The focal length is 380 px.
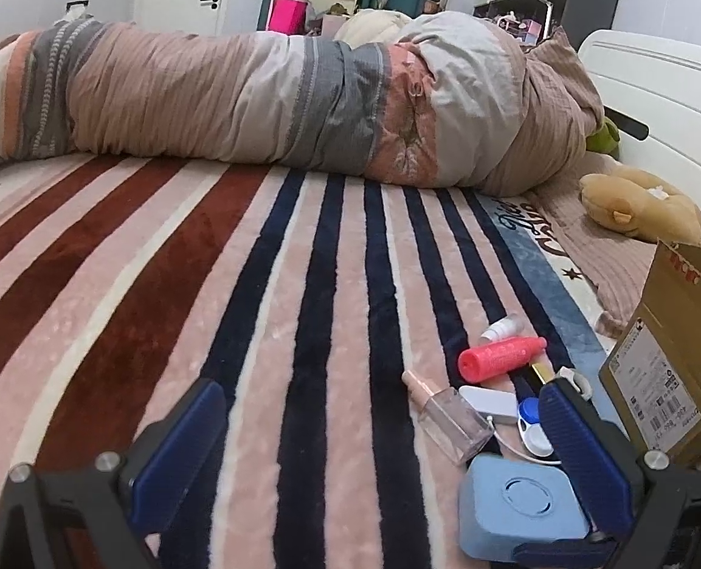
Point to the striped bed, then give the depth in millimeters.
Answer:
(153, 287), 340 millimeters

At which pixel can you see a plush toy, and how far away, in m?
(639,208), 0.476 m

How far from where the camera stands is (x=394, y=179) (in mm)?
670

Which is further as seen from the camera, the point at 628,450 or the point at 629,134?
the point at 629,134

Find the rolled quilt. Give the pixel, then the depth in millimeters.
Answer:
(262, 110), 544 millimeters

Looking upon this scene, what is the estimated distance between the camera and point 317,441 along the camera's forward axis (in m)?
0.25

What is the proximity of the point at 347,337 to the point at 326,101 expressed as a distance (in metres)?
0.41

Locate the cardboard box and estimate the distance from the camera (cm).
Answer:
(682, 348), 22.1 cm

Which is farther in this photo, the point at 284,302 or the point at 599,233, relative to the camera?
the point at 599,233

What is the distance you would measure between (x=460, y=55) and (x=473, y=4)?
8.497 ft

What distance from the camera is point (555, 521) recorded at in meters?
0.17

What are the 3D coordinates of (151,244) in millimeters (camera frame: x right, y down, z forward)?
(-237, -46, 395)

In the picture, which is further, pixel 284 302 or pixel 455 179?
pixel 455 179

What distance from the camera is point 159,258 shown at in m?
0.38

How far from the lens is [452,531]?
204 mm

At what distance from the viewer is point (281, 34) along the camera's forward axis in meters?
0.58

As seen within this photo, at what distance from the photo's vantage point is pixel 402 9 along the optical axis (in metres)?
2.22

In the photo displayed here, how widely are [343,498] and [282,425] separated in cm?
7.0

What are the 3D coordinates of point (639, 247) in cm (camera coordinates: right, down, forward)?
(46.5, -5.7, 46.9)

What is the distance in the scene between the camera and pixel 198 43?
506mm

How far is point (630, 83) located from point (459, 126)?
87.2 centimetres
